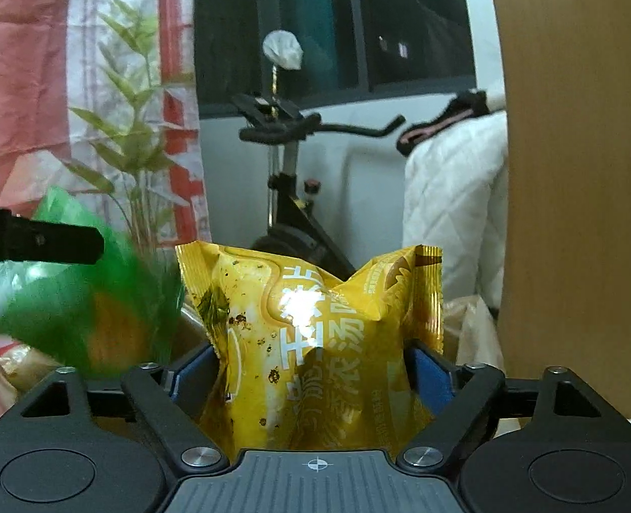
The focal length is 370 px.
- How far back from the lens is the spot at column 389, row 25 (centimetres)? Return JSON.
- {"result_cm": 127}
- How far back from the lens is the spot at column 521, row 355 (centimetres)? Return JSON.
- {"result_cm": 48}
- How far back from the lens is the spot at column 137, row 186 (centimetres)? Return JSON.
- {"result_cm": 96}
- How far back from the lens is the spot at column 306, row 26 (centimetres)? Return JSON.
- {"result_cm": 159}
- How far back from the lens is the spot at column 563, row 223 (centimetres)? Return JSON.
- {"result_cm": 40}
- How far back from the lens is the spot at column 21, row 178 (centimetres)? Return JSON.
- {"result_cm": 72}
